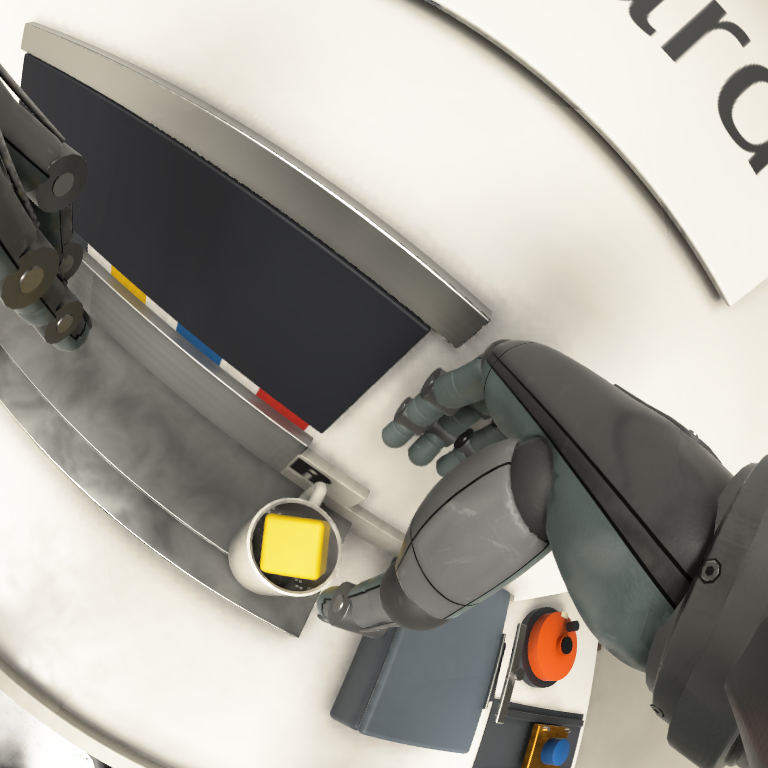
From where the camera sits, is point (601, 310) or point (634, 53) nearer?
point (634, 53)

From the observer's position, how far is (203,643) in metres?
0.28

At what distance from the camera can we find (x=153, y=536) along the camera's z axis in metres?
0.29

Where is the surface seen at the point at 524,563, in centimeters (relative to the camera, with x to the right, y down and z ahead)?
(3.5, 4.4, 8.2)

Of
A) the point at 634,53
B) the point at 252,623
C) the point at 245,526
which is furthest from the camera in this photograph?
the point at 252,623

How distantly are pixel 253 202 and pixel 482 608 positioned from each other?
458mm

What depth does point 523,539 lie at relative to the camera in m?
0.08

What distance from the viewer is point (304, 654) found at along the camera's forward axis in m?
0.32

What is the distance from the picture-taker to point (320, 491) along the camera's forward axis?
319 mm

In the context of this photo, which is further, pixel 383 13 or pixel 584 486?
pixel 383 13

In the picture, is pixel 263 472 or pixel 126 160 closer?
pixel 126 160

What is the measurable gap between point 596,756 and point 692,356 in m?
2.51

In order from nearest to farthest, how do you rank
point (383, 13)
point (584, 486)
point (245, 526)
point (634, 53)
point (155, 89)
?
point (584, 486) < point (634, 53) < point (383, 13) < point (155, 89) < point (245, 526)

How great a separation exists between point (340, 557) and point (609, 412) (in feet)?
0.86

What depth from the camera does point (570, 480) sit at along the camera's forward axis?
69mm

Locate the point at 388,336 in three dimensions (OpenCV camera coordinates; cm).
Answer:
(0.3, -2.9, 22.7)

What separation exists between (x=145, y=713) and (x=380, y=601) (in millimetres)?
333

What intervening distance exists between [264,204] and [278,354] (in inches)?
4.43

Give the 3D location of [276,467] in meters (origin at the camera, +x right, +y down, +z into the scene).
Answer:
(-0.115, 0.089, 0.389)

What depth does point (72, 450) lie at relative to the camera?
0.28m

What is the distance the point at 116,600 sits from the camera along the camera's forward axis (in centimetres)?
25.3

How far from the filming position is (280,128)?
6.75 inches

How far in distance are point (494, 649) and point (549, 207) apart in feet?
1.48
